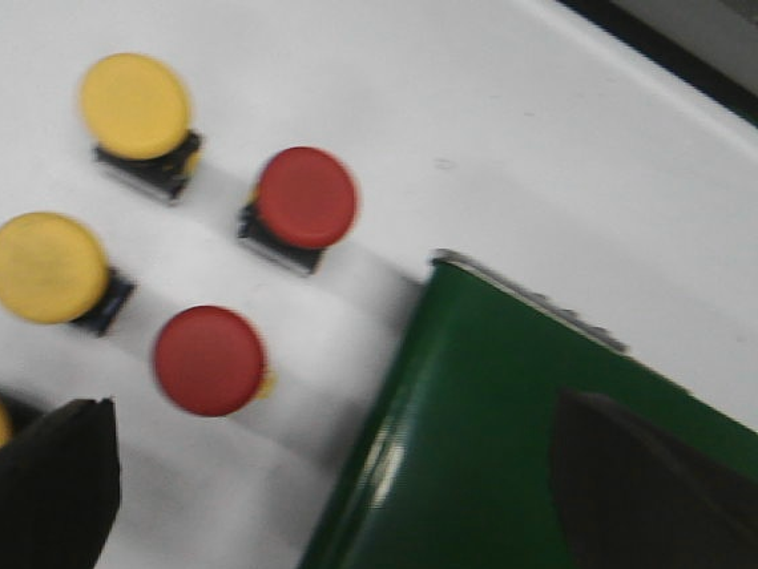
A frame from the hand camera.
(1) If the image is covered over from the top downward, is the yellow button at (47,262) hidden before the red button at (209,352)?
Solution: Yes
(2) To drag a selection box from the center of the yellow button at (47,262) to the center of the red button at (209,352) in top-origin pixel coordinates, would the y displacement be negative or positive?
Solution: Positive
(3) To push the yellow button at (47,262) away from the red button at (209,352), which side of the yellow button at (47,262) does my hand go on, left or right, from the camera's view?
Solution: Right
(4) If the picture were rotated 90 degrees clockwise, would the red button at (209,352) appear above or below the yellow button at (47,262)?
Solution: Below
